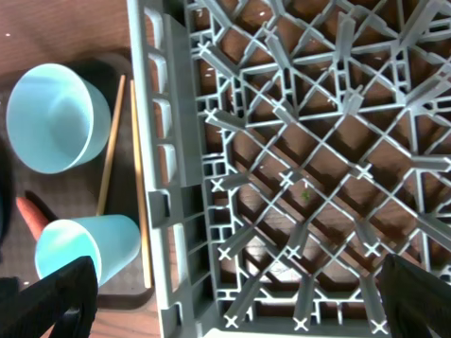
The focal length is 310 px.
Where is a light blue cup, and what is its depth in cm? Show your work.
Position in the image: (59, 113)
Opposite edges: (9, 134), (103, 98)
Apparent span = √((103 - 9)² + (134 - 98)²) = 101 px
Physical span ≈ 11.7 cm
Depth = focal length · physical span / apparent span = 310 · 11.7 / 101 = 35.9 cm
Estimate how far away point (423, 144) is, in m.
0.273
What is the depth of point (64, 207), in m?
0.388
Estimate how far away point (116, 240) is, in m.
0.310
